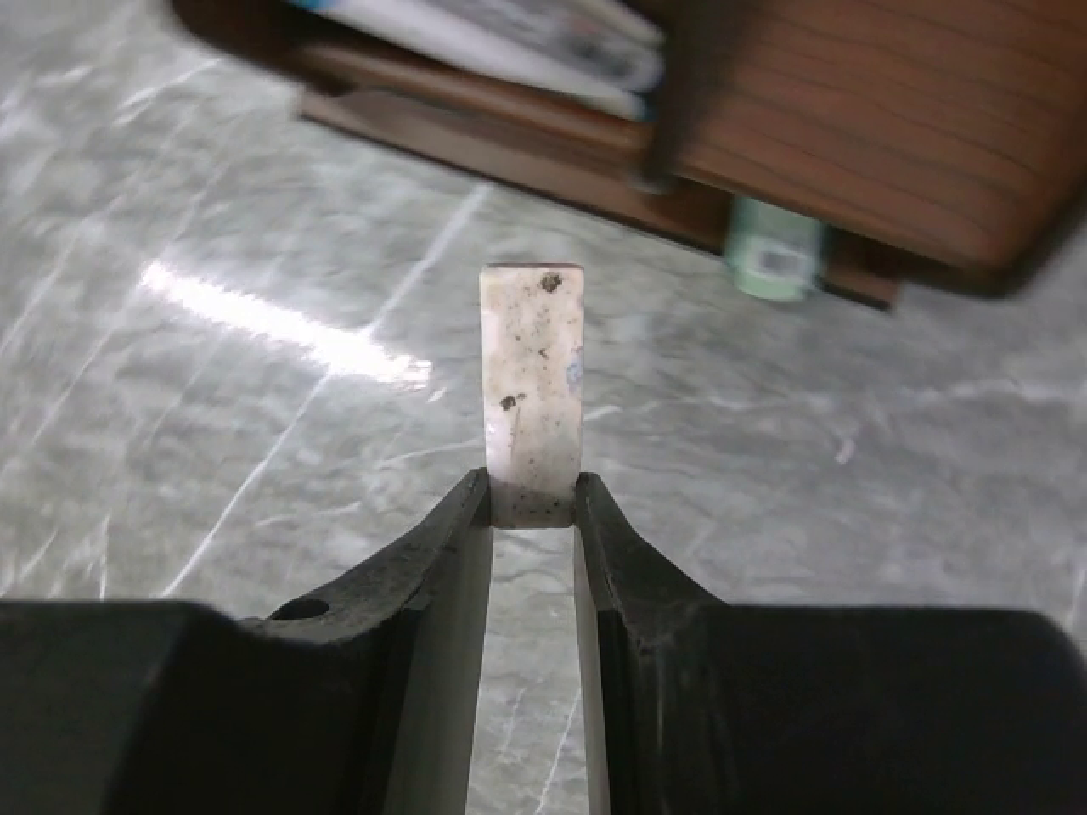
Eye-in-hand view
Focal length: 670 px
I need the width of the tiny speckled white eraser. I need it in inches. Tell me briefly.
Probably around 0.8 inches.
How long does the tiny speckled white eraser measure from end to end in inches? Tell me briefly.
I make the tiny speckled white eraser about 2.2 inches.
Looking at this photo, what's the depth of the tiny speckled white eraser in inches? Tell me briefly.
The camera is 5.0 inches from the tiny speckled white eraser.
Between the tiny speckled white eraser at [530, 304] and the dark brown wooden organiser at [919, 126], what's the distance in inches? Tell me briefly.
They're about 3.3 inches apart.
